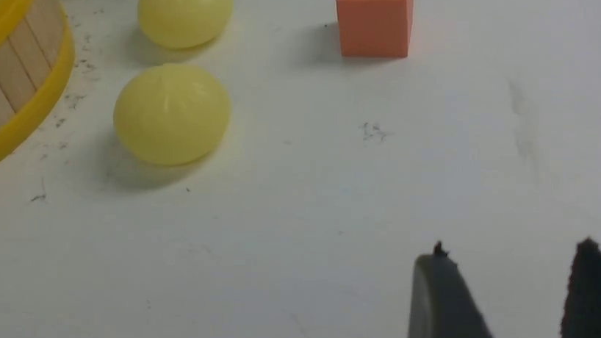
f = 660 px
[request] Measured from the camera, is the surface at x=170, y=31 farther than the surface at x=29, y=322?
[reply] Yes
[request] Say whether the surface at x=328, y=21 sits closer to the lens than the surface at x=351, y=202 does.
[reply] No
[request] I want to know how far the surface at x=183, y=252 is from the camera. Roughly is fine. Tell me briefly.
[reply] Its depth is about 28 cm.
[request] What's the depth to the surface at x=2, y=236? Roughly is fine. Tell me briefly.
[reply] 30 cm.
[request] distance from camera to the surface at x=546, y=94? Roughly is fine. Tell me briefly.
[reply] Maybe 31 cm.
